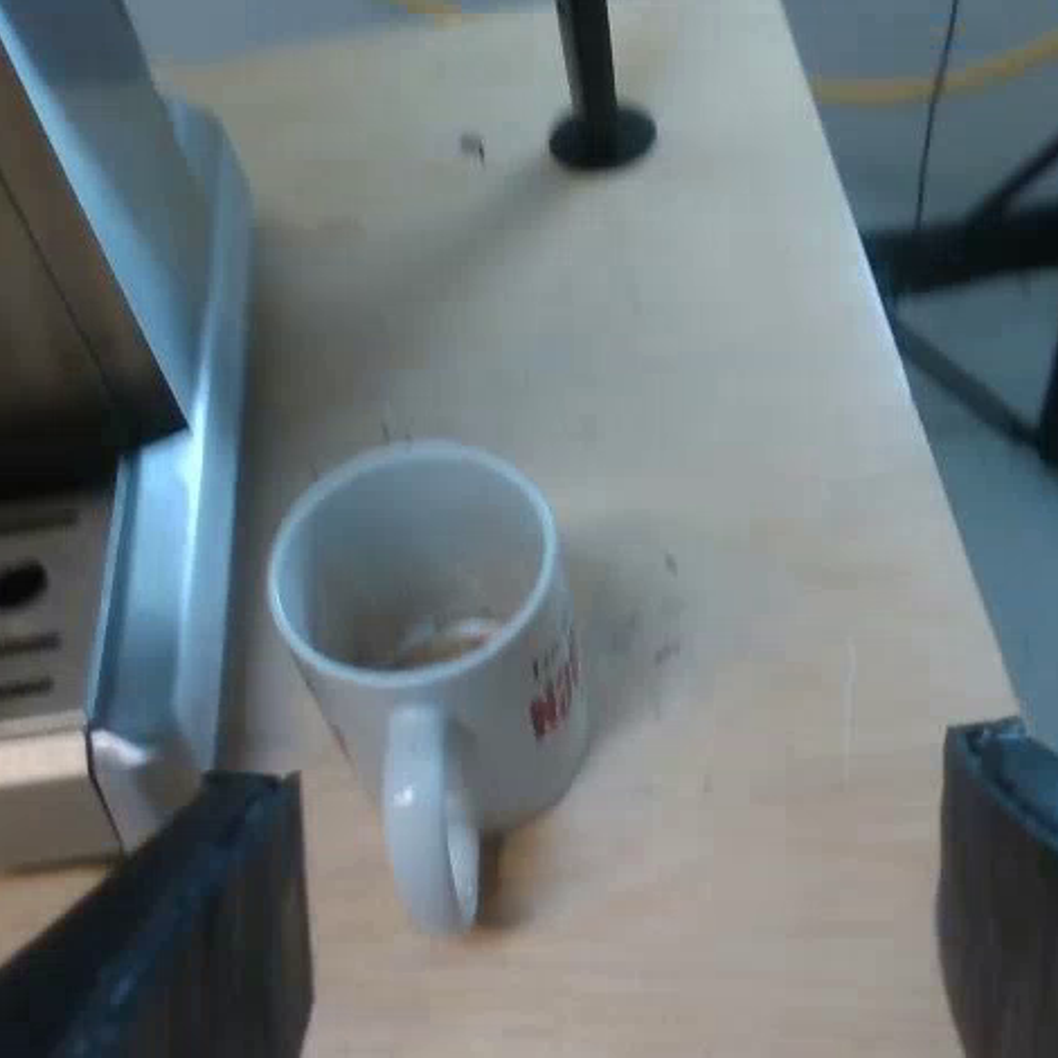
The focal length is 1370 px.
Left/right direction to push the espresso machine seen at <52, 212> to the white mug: right.
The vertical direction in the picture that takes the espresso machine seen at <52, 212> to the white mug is down.
